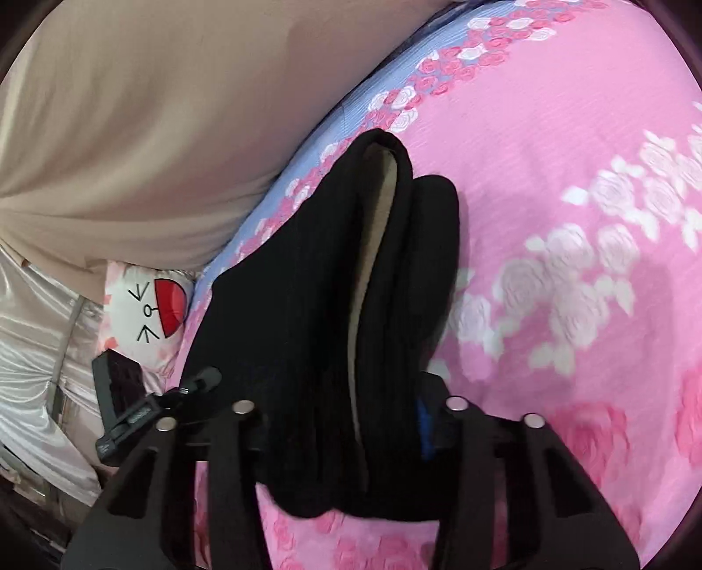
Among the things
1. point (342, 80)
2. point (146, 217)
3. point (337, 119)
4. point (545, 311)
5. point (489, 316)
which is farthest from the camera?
point (146, 217)

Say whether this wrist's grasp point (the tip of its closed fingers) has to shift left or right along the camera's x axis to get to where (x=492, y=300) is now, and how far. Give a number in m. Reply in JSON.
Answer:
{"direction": "right", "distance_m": 0.069}

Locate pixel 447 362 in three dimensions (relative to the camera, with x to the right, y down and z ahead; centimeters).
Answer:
(4.8, 3.9, 12.7)

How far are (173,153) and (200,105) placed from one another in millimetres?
97

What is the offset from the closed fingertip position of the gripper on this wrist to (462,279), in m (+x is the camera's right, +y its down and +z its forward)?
(0.060, -0.040, 0.013)

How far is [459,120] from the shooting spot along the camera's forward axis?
0.192 m

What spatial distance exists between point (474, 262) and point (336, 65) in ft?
1.051

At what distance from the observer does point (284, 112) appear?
31.8 cm

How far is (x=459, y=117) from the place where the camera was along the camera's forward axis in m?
0.193

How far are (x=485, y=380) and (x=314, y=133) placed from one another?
1.414 ft

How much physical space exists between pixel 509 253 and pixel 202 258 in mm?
737

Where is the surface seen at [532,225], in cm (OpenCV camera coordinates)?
(9.5, -3.2, 11.8)

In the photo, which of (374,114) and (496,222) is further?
(374,114)

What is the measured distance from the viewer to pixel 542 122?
12.7 centimetres

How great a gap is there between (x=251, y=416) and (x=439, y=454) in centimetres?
6.1

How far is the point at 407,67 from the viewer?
0.289 metres

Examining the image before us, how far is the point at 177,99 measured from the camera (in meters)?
0.243

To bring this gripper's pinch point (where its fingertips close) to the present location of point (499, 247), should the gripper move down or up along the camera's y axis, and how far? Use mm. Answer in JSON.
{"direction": "up", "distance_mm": 57}

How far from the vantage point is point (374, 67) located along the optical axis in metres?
0.290

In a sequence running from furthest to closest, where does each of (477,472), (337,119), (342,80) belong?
(337,119)
(342,80)
(477,472)

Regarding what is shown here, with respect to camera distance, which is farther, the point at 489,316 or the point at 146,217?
the point at 146,217

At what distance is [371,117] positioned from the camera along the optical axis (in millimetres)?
312

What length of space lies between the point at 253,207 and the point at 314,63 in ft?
1.139

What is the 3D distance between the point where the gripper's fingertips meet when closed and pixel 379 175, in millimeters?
100

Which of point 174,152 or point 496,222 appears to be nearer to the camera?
point 496,222

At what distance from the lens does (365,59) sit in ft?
0.889

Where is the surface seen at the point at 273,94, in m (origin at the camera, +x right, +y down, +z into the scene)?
(-0.106, -0.256, 0.284)
